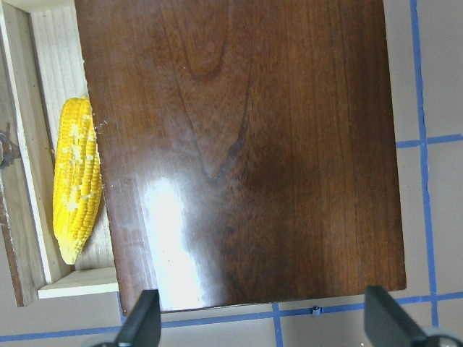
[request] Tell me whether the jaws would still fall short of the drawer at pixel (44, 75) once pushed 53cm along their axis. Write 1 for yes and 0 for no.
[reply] 0
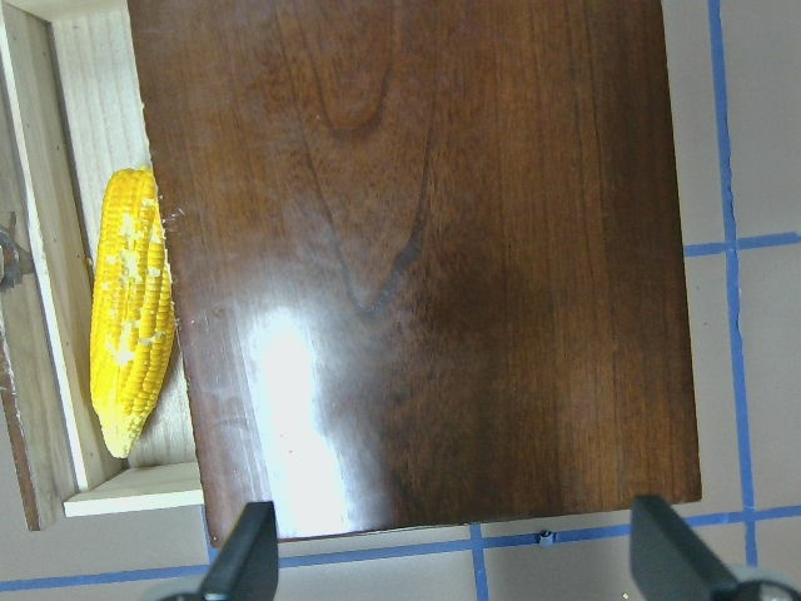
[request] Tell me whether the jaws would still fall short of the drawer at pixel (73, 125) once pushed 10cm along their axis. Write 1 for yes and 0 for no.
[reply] 1
